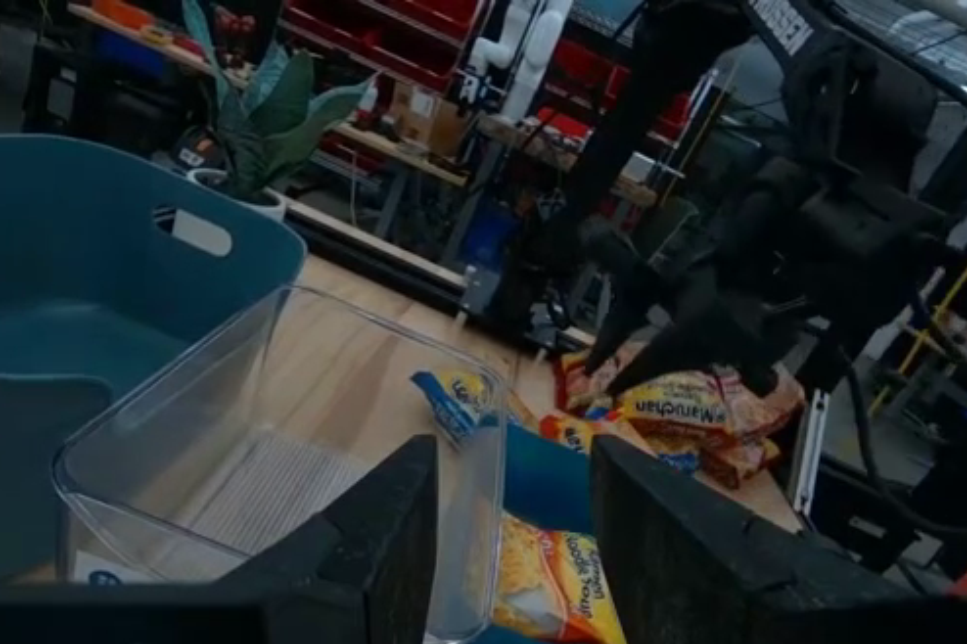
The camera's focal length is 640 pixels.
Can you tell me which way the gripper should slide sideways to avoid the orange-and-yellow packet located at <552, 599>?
Left

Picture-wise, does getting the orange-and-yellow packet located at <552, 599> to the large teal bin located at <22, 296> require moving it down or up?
Up

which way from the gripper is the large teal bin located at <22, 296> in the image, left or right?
Left

